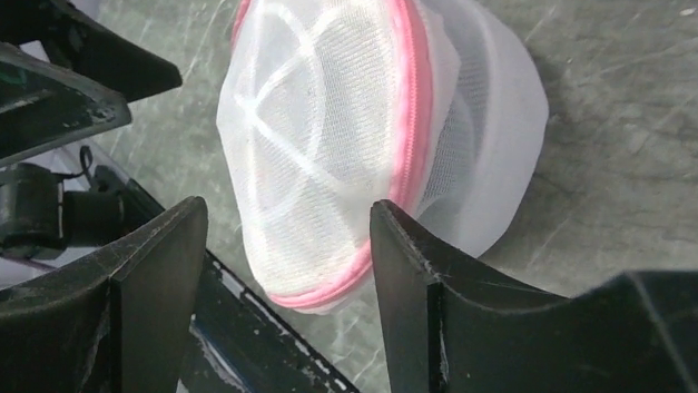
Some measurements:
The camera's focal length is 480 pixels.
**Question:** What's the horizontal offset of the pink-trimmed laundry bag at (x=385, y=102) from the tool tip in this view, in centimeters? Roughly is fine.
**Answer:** 3 to the right

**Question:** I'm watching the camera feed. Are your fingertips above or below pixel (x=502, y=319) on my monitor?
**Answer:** above

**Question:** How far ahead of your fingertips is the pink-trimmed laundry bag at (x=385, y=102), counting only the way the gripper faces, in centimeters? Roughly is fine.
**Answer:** 3

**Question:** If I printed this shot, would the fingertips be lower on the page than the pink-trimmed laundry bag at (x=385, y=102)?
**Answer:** yes

